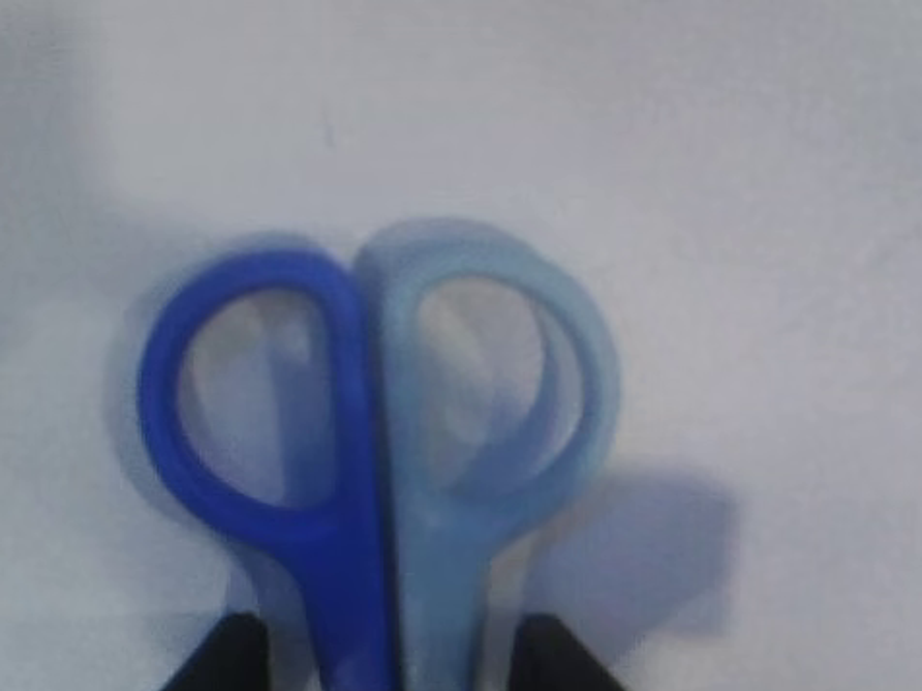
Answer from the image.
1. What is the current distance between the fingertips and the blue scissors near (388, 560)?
0.9 inches
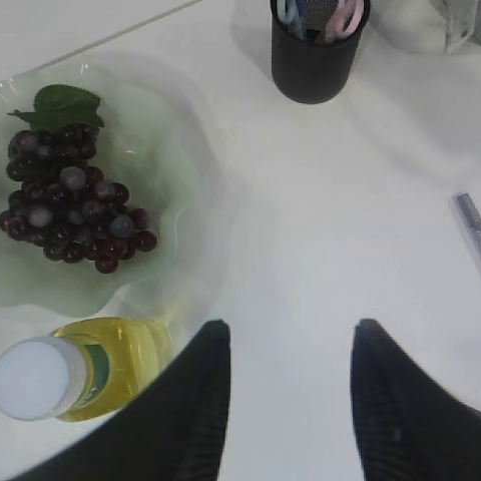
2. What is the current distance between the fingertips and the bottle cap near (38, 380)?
6.9 inches
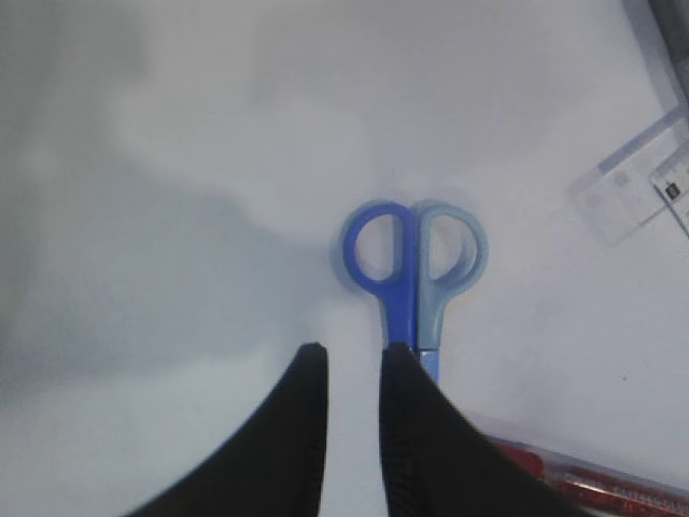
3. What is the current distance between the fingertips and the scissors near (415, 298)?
3.2 inches
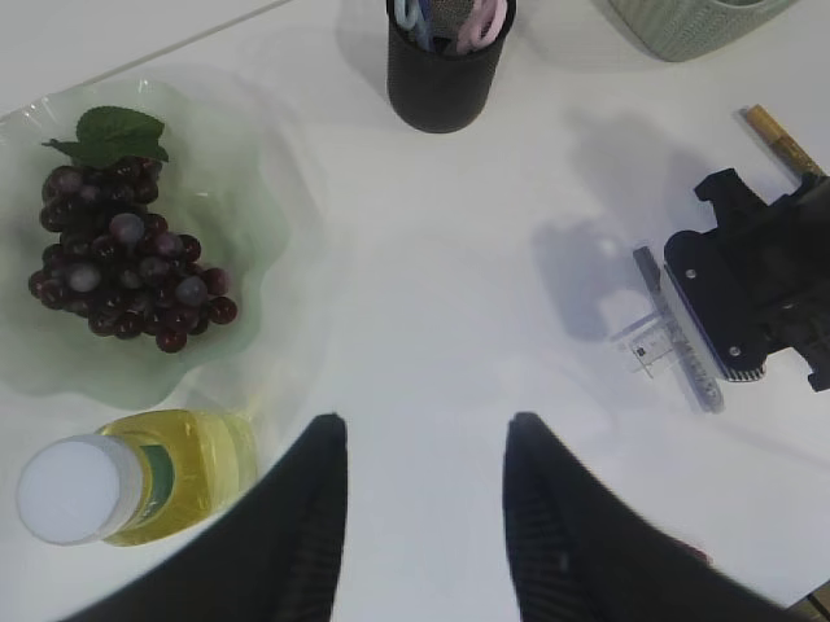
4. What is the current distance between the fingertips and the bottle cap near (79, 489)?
7.0 inches
